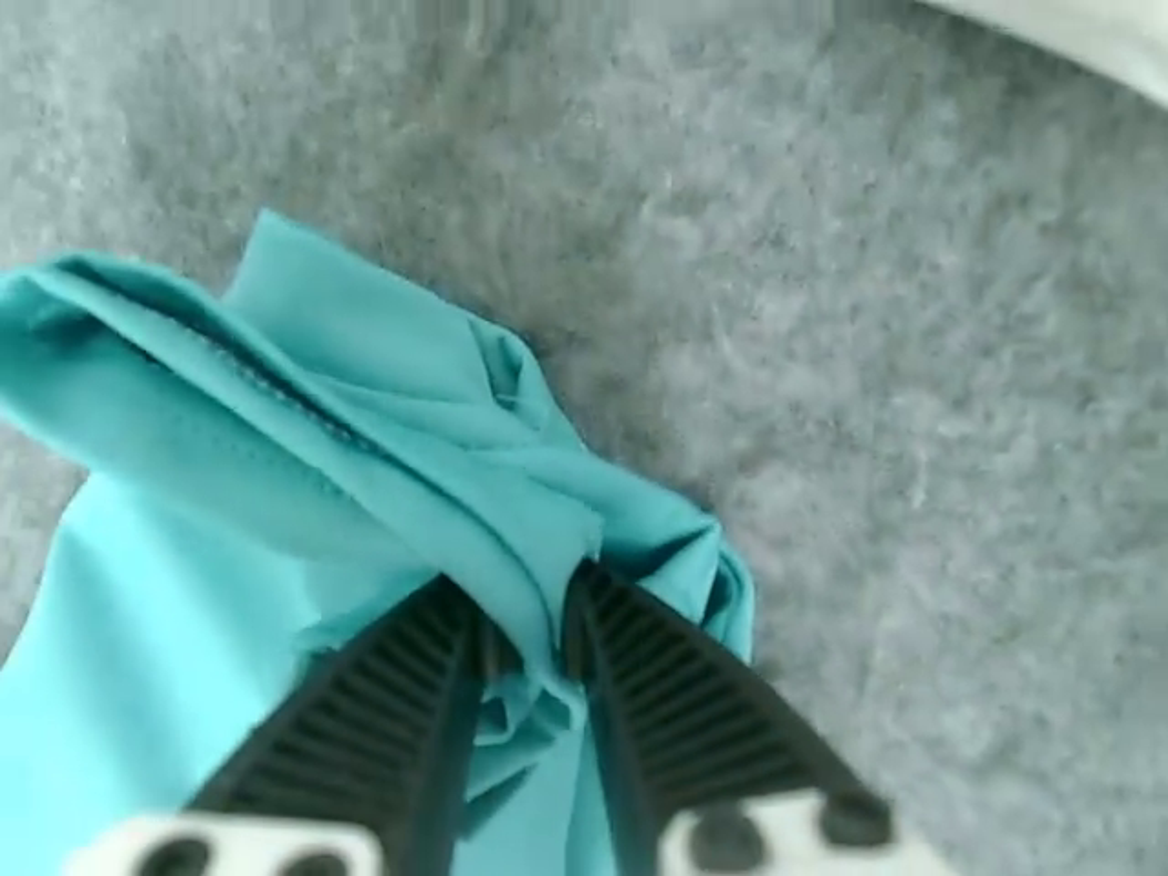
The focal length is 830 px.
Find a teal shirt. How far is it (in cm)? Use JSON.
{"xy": [322, 438], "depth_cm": 11.4}
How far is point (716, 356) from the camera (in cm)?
12.5
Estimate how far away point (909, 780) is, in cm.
14.8
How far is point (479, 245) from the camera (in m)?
0.12
